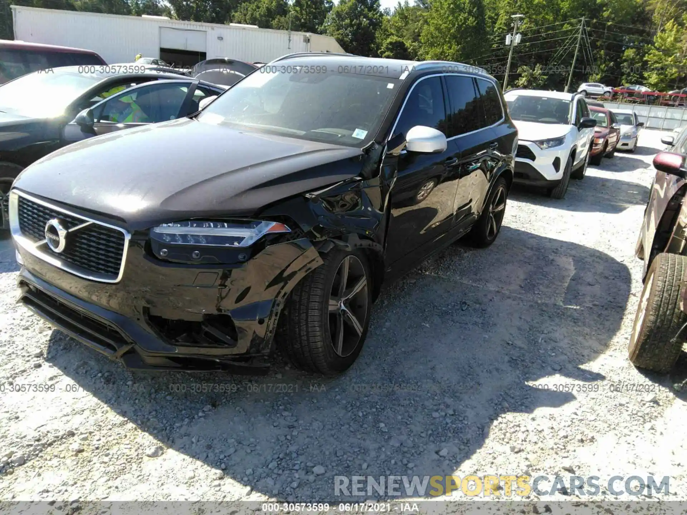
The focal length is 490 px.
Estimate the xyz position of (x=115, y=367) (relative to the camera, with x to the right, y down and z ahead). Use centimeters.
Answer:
(-139, 67, 297)

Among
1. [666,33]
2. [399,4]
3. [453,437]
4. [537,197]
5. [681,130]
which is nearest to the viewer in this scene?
[453,437]

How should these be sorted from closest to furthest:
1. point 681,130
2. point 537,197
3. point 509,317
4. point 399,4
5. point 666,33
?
point 509,317 < point 681,130 < point 537,197 < point 666,33 < point 399,4

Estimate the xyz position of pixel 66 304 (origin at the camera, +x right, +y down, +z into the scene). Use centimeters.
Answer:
(-144, 25, 254)

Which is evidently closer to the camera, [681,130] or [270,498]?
[270,498]

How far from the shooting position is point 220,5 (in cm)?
7356

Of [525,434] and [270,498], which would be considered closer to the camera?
[270,498]

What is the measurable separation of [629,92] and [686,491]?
43.8 meters

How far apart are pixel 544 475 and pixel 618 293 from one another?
2992 mm

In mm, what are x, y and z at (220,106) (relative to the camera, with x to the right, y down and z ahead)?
(-978, -1204, 3893)

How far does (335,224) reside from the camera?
2.73 meters

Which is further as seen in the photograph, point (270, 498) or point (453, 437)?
point (453, 437)

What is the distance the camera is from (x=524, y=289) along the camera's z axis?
15.6 feet

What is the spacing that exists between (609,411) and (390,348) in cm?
143

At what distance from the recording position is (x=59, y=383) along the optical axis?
2.83 m

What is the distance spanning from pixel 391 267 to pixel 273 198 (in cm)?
133

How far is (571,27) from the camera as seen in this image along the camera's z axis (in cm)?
5762

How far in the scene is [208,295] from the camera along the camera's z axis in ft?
7.57

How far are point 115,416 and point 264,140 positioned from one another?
185 cm

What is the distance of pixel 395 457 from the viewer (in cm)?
251

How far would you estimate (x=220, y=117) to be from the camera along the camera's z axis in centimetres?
373

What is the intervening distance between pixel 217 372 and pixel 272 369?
639 mm

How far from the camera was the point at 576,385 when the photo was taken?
10.7ft
